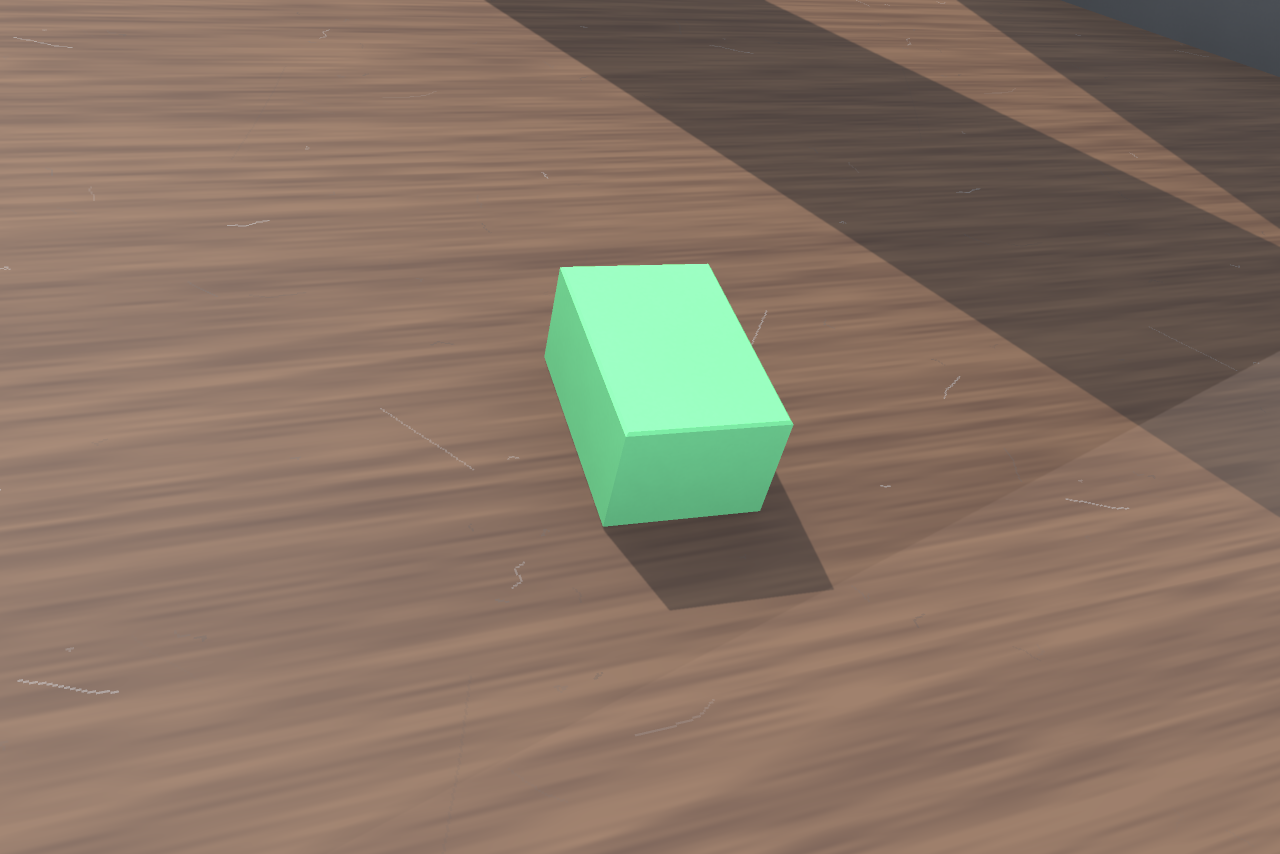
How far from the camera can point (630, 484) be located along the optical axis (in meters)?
0.198

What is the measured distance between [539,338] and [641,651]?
0.254 ft

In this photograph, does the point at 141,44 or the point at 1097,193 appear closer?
the point at 141,44

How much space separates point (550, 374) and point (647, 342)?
30mm

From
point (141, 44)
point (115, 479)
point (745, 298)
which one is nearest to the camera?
point (115, 479)

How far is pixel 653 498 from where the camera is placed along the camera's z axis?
0.203 meters

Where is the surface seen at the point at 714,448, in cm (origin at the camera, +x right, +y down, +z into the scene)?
(1.3, 0.4, 19.8)

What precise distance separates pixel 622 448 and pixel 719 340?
33mm

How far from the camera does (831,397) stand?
243mm

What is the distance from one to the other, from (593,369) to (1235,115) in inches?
11.57

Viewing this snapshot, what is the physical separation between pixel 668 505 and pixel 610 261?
0.255 ft

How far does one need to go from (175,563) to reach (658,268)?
0.331 feet

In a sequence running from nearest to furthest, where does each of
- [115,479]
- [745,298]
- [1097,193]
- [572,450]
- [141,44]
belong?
[115,479] → [572,450] → [745,298] → [141,44] → [1097,193]

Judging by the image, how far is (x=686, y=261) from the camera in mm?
268

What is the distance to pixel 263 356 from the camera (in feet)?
0.721

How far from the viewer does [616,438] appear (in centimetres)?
19.4

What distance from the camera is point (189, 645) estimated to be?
17.3 cm

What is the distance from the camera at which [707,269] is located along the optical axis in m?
0.227

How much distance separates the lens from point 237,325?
8.83 inches

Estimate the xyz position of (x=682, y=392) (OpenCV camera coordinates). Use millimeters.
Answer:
(7, -6, 199)

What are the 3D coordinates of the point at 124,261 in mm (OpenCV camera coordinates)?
(-102, -33, 231)

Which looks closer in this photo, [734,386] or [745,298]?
[734,386]
